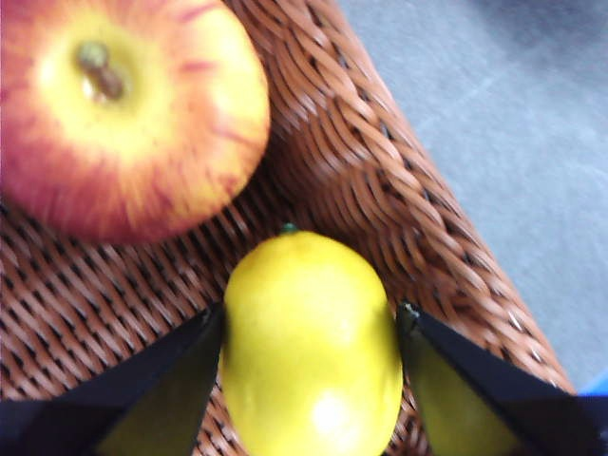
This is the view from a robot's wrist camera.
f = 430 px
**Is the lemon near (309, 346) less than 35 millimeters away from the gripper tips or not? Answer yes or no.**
yes

